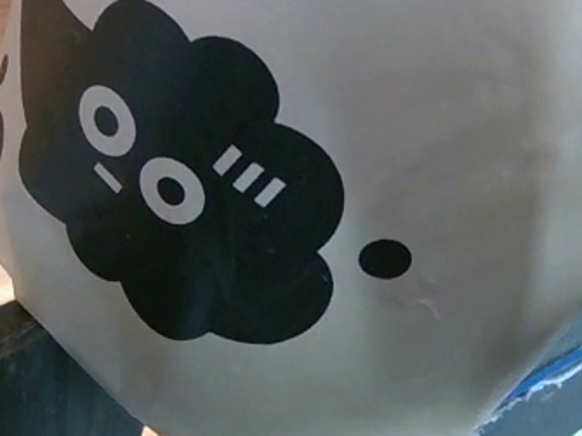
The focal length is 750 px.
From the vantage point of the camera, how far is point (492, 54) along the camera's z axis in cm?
8.1

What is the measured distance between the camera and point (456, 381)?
4.24 inches

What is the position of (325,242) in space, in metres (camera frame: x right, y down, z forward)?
(0.005, 0.003, 0.093)

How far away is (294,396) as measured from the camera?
0.349ft

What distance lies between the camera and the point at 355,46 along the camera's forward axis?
0.267 ft

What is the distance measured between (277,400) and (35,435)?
3.0cm

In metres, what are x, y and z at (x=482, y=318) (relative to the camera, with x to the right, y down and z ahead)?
(0.026, 0.014, 0.100)

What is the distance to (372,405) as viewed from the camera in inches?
4.24

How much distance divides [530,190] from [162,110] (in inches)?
1.78

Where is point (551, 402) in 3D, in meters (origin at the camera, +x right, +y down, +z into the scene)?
(0.119, 0.084, 0.334)

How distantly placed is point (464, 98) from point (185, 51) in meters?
0.032

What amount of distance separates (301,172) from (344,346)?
0.026 metres

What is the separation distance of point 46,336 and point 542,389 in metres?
0.275

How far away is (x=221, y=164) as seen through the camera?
9.0 cm

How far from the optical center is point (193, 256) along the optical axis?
0.096 metres

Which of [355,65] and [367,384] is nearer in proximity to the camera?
[355,65]

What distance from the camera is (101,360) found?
10.8 centimetres

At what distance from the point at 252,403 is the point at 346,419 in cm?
1.3

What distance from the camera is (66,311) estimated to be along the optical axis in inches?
3.98
